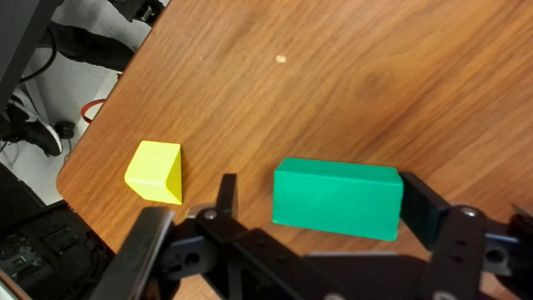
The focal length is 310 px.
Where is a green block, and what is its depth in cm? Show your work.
Position in the image: (335, 197)
Edge pixels: (273, 188), (400, 205)
Span in pixels = √((400 - 273)² + (205 - 188)²) = 128 px
Real span ≈ 6.4 cm
Depth = focal length × real span / span in pixels = 310 × 6.4 / 128 = 15.5 cm
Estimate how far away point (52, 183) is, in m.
1.268
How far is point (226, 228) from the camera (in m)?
0.105
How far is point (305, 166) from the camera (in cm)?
17.2
